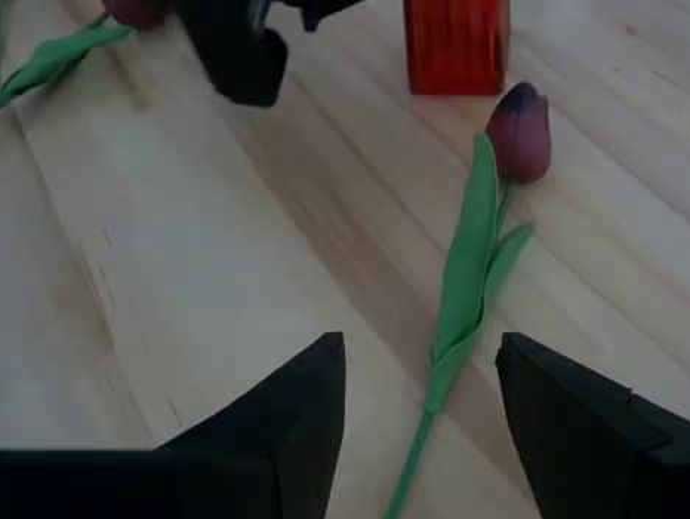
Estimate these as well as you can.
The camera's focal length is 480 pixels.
Image up/down needed from the gripper's centerline for the dark maroon tulip seen at <518, 132> - Up
required lateral move for the dark maroon tulip seen at <518, 132> - Right
